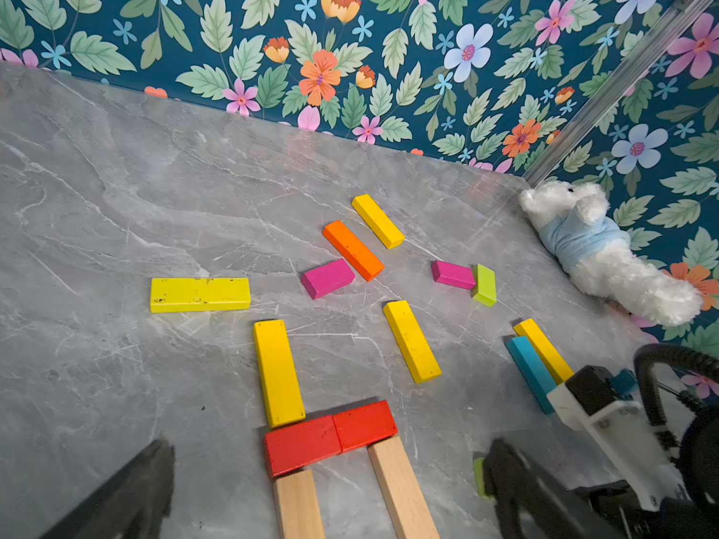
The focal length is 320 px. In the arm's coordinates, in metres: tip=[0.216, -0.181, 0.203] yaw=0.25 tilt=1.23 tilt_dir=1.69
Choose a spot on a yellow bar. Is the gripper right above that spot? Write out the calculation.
Yellow bar: pixel (177, 294)
Spot straight below the gripper: (242, 530)
Offset right in the picture ≈ -0.093 m
Offset up in the picture ≈ 0.161 m
Picture right, in the arm's axes = (cos(yaw), sin(yaw)) = (cos(0.25), sin(0.25)) = (0.969, 0.247)
Picture up, in the arm's axes = (-sin(yaw), cos(yaw)) = (-0.247, 0.969)
Move = offset right × picture right + offset up × picture up = -0.093 × (0.969, 0.247) + 0.161 × (-0.247, 0.969) = (-0.130, 0.133) m
Goal = tip + move = (0.216, -0.181) + (-0.130, 0.133) = (0.086, -0.048) m
Distance to move = √((-0.130)² + 0.133²) = 0.186 m
Lined up (within 0.02 m)? 0.186 ≥ 0.02, so no
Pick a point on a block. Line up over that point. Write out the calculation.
Block: pixel (406, 328)
Spot straight below the gripper: (242, 530)
Offset right in the picture ≈ 0.149 m
Offset up in the picture ≈ 0.178 m
Picture right, in the arm's axes = (cos(yaw), sin(yaw)) = (cos(0.25), sin(0.25)) = (0.969, 0.247)
Picture up, in the arm's axes = (-sin(yaw), cos(yaw)) = (-0.247, 0.969)
Move = offset right × picture right + offset up × picture up = 0.149 × (0.969, 0.247) + 0.178 × (-0.247, 0.969) = (0.100, 0.209) m
Goal = tip + move = (0.216, -0.181) + (0.100, 0.209) = (0.316, 0.028) m
Distance to move = √(0.100² + 0.209²) = 0.232 m
Lined up before the move (within 0.02 m)? 0.232 ≥ 0.02, so no
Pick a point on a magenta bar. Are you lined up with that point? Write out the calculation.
Magenta bar: pixel (332, 276)
Spot straight below the gripper: (242, 530)
Offset right in the picture ≈ 0.057 m
Offset up in the picture ≈ 0.225 m
Picture right, in the arm's axes = (cos(yaw), sin(yaw)) = (cos(0.25), sin(0.25)) = (0.969, 0.247)
Picture up, in the arm's axes = (-sin(yaw), cos(yaw)) = (-0.247, 0.969)
Move = offset right × picture right + offset up × picture up = 0.057 × (0.969, 0.247) + 0.225 × (-0.247, 0.969) = (0.000, 0.232) m
Goal = tip + move = (0.216, -0.181) + (0.000, 0.232) = (0.216, 0.051) m
Distance to move = √(0.000² + 0.232²) = 0.232 m
Lined up (within 0.02 m)? 0.232 ≥ 0.02, so no
